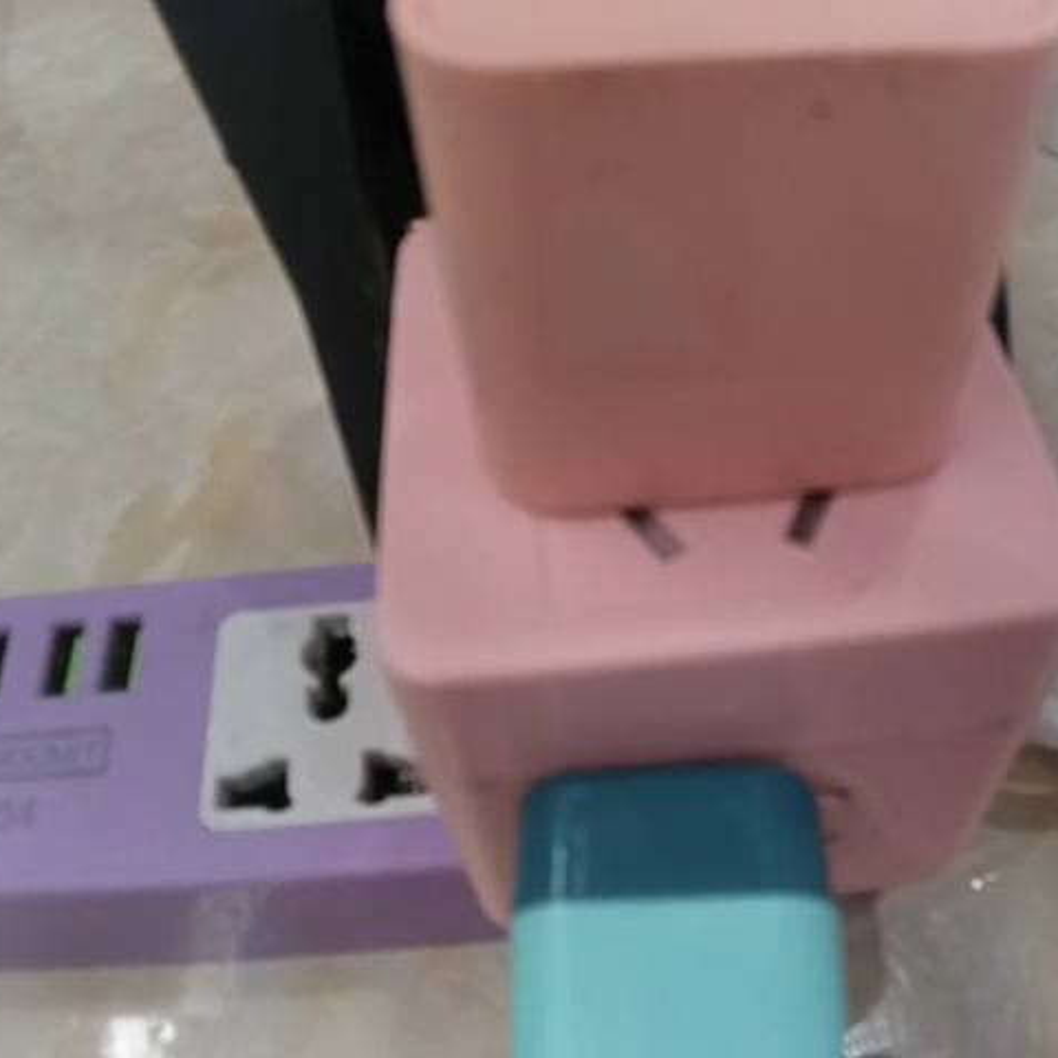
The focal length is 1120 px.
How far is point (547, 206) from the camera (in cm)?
6.5
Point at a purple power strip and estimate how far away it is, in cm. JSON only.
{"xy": [95, 869], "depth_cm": 13.3}
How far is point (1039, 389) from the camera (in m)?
0.229
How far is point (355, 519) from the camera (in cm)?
20.9
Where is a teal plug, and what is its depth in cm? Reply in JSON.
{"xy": [675, 935], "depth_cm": 8.7}
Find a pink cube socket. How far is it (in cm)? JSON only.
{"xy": [724, 214], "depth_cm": 6.8}
